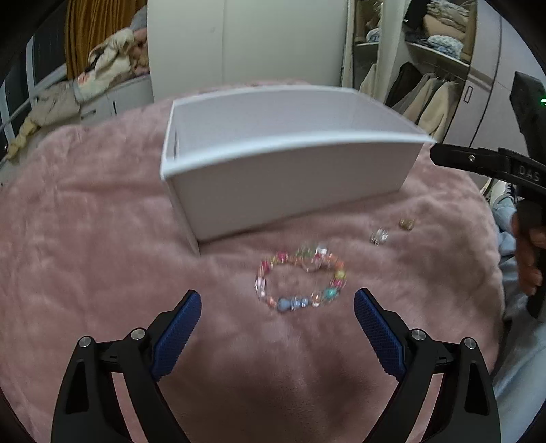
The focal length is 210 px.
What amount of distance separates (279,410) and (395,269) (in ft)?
0.537

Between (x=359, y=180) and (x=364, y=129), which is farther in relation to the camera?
(x=364, y=129)

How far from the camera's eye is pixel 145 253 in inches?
6.68

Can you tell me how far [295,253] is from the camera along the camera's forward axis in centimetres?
19.6

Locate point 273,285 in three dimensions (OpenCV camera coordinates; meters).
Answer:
(-0.001, 0.043, 0.173)

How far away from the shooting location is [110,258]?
160 mm

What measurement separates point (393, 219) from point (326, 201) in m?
0.091

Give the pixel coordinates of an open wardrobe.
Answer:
[440, 65]

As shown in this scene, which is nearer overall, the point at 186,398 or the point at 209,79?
the point at 186,398

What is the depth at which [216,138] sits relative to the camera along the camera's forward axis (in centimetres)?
26.7

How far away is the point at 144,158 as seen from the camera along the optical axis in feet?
0.878

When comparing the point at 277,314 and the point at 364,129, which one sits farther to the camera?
the point at 364,129

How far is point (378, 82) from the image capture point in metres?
1.305

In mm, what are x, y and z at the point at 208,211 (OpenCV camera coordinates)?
(-55, -19, 168)

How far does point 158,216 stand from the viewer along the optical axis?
20.0 cm

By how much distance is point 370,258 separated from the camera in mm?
193

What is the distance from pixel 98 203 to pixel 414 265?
1.267 feet

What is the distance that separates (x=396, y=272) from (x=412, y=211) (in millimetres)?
110

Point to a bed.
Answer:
[85, 239]
